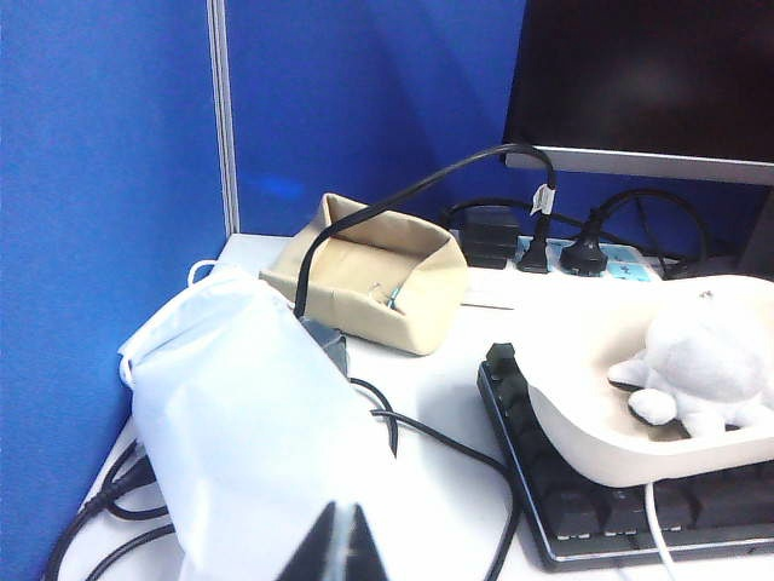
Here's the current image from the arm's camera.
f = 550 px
Question: need to line the fingers up with the white bag at <243, 424>, which way, left or right?
Answer: left

Question: Robot self-check: advance 6cm in gripper direction; still short of the octopus at <712, 361>? True or false?
Answer: true

Question: How far apart are the fingertips and the tan fabric tray at <376, 285>? (in cm)
Answer: 32.5cm

Question: lateral offset of the octopus at <712, 361> from the gripper fingers? (in cm)
Answer: 15.9cm right

Question: Can you tell how far the white bag at <243, 424> is from the camera? (in cm)
Answer: 25.0cm

